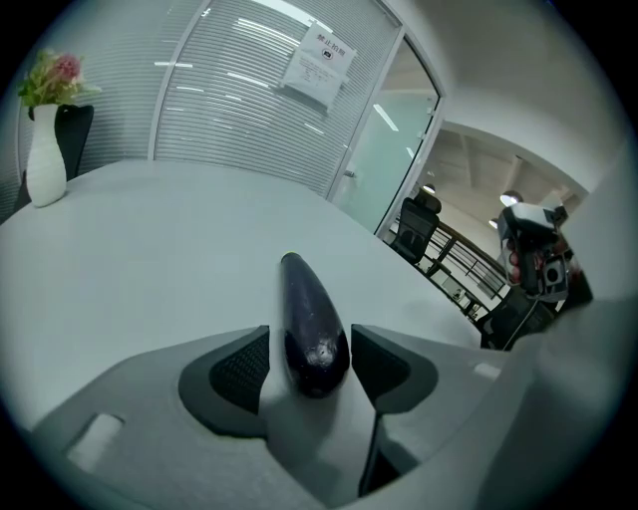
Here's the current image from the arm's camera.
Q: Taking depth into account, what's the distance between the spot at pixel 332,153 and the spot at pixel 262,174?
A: about 49.0 centimeters
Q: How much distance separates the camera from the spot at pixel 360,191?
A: about 184.8 centimeters
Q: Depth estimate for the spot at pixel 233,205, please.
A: about 31.5 centimeters
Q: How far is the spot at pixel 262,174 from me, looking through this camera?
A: about 75.1 centimeters
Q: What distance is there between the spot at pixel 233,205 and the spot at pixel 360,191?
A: about 184.4 centimeters
